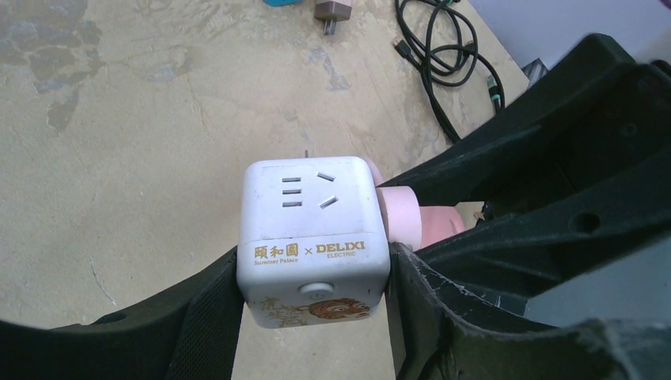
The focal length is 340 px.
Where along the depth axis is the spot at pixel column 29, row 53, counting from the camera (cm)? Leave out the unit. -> 23.4
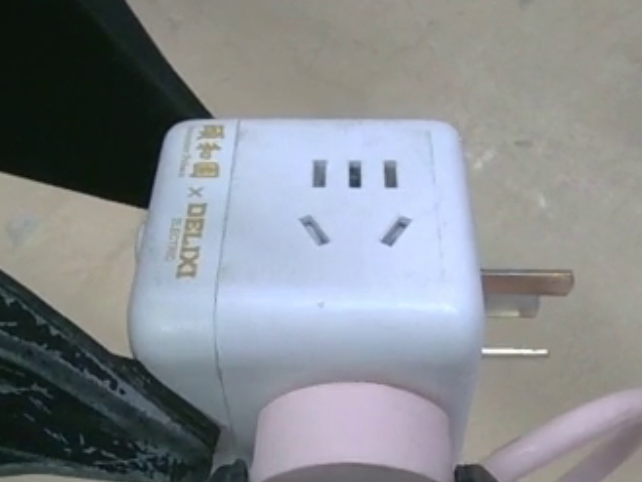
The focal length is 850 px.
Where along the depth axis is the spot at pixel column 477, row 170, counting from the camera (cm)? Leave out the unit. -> 31.4
